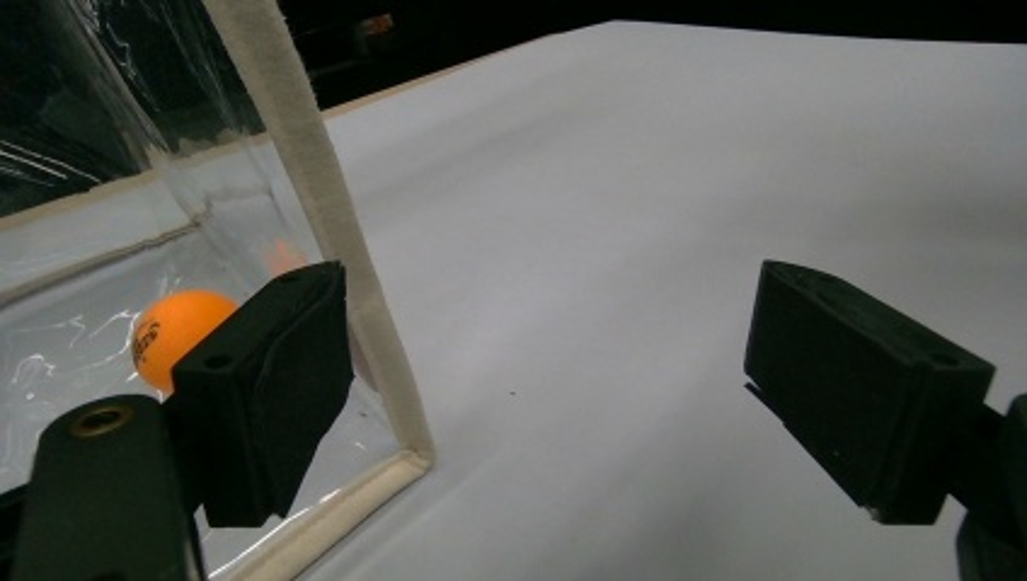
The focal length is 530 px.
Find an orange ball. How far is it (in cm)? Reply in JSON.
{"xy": [187, 313], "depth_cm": 18.3}
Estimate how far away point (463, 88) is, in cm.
49.2
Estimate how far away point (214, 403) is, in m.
0.066
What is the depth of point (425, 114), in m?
0.439
